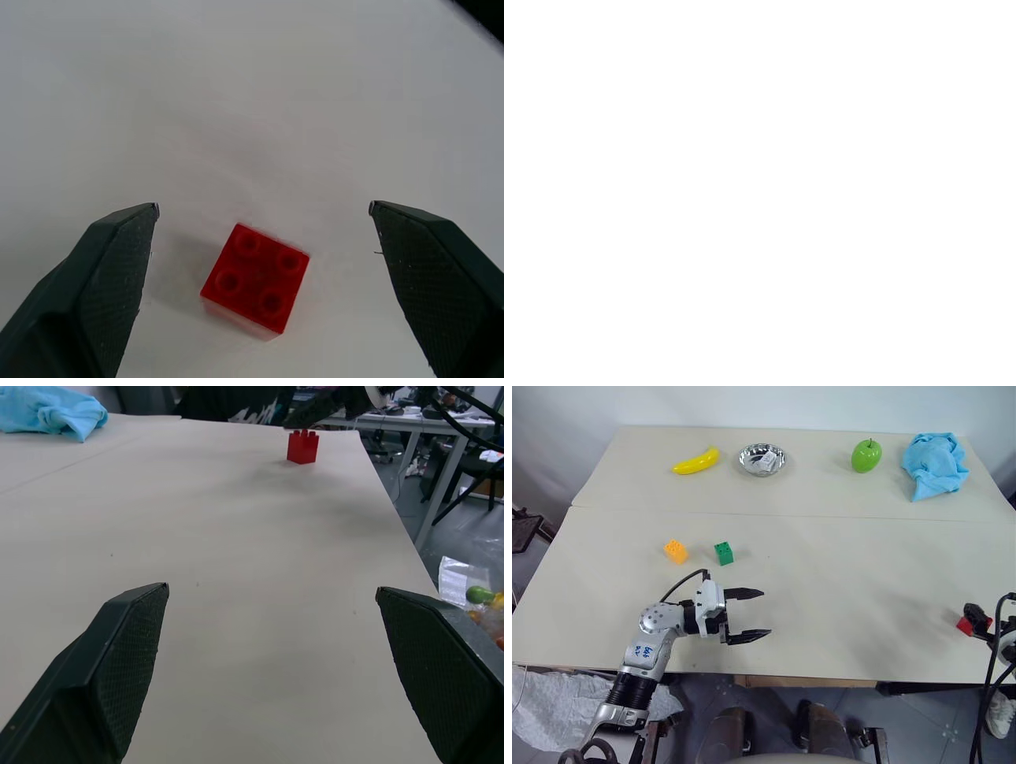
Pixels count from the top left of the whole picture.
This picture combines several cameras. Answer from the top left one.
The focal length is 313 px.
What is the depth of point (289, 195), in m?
0.16
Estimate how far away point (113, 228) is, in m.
0.07
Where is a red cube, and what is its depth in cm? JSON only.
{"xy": [256, 279], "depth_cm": 11.4}
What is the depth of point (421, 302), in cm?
7.4
